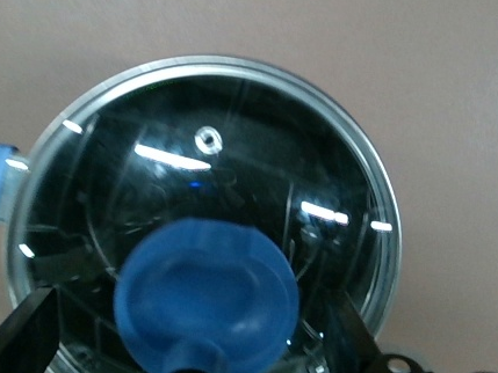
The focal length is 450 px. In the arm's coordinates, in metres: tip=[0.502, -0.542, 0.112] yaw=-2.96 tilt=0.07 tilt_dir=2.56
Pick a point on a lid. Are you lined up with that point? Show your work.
Lid: pixel (207, 170)
Spot straight below the gripper: (192, 298)
Error right in the image ~ 0.007 m
Error up in the image ~ 0.042 m
Image right, in the arm's axes = (cos(yaw), sin(yaw)) = (cos(-2.96), sin(-2.96)) = (-0.984, -0.181)
Image up, in the arm's axes = (-sin(yaw), cos(yaw)) = (0.181, -0.984)
Move = error right * image right + error up * image up = 0.007 * (-0.984, -0.181) + 0.042 * (0.181, -0.984) = (0.001, -0.043) m
New position = tip + move = (0.502, -0.542) + (0.001, -0.043) = (0.503, -0.585) m
Distance to move = sqrt(0.001**2 + (-0.043)**2) = 0.043 m
Lined up (within 0.02 m)? 0.043 >= 0.02, so no
